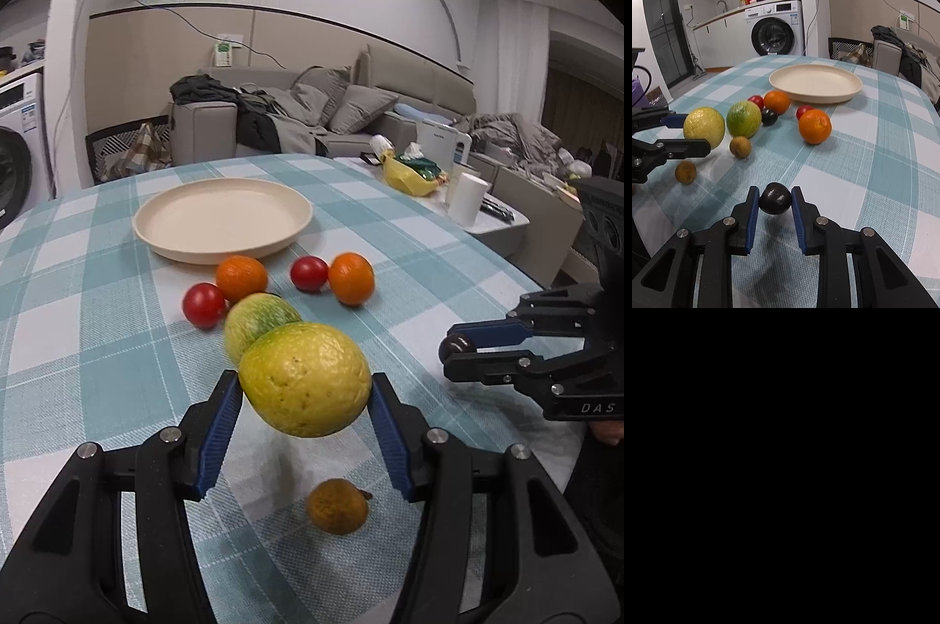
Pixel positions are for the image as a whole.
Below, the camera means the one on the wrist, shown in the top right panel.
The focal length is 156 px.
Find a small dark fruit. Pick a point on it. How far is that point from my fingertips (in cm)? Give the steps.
Where the fingertips would meet: at (775, 195), depth ≈ 12.9 cm
Small dark fruit: at (775, 198), depth ≈ 10.7 cm
Forward = object depth - fingertip depth = 10.7 - 12.9 = -2.2 cm
Right of the fingertips ≈ 0.0 cm
Down from the fingertips ≈ -0.4 cm
Distance = √(forward² + right² + down²) = √((-2.2)² + 0.0² + (-0.4)²) = 2.2 cm
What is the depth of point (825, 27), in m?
1.030
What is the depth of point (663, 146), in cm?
11.2
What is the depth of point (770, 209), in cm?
10.7
